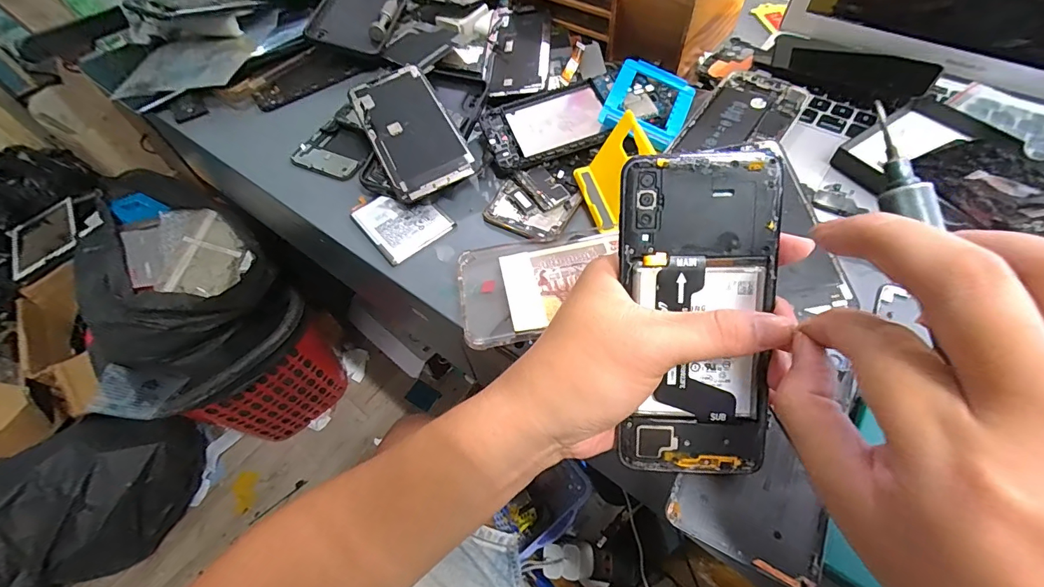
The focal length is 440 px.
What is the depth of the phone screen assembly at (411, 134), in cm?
39.6
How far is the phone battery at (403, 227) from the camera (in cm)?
37.1
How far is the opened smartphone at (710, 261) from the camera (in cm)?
22.3
